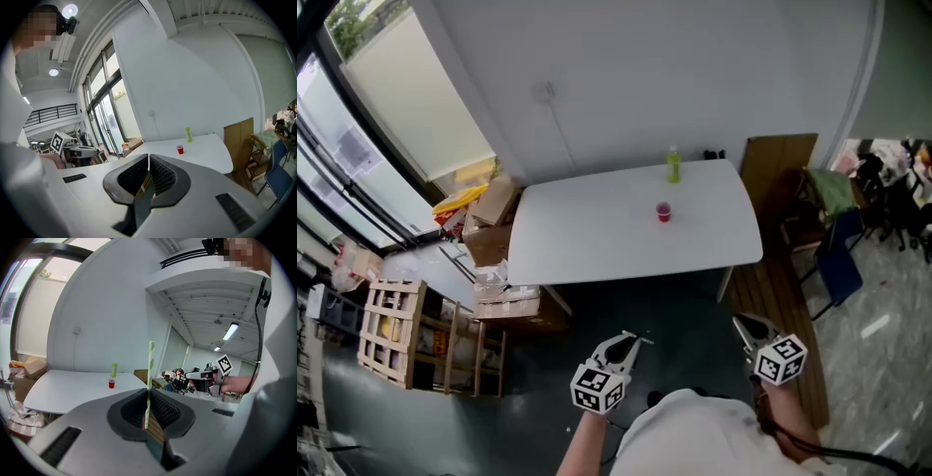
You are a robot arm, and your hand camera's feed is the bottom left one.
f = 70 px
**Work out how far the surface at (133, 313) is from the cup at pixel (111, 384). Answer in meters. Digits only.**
1.079

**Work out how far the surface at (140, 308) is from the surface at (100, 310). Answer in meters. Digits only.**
0.687

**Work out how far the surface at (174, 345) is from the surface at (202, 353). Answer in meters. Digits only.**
3.275

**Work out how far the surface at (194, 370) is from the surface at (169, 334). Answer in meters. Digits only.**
3.891

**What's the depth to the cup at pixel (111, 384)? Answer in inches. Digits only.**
23.1

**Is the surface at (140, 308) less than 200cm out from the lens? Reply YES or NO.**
YES.

